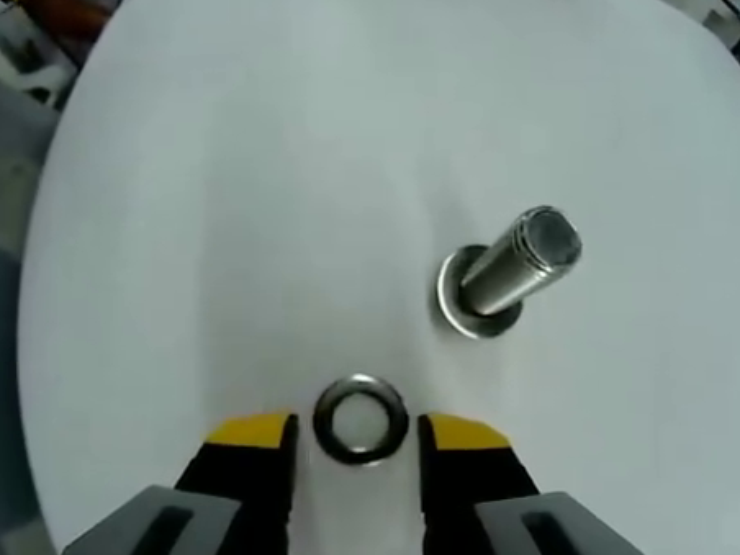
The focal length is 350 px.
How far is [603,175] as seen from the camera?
15.8 cm

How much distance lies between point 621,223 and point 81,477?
0.306m

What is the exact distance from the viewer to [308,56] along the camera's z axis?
0.572 feet

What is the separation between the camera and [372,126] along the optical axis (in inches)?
6.26

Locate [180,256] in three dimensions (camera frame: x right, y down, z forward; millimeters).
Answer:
(-83, -9, 137)

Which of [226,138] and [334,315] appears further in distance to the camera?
[226,138]

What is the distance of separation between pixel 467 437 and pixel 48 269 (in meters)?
0.216

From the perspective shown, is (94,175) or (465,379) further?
(94,175)

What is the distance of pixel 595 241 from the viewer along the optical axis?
14.7 cm

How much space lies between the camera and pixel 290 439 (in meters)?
0.090

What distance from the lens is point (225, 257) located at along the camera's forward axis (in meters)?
0.138

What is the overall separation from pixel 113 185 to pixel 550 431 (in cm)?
24.5

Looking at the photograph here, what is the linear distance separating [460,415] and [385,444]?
31 mm

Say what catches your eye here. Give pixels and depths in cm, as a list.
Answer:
- washer (362,419): 12.2 cm
- upright bolt (514,266): 8.2 cm

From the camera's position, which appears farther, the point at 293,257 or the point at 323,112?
the point at 323,112

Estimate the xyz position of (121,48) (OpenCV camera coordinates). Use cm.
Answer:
(-20.3, -19.0, 18.6)

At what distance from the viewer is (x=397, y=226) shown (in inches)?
5.67

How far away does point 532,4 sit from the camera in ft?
0.693
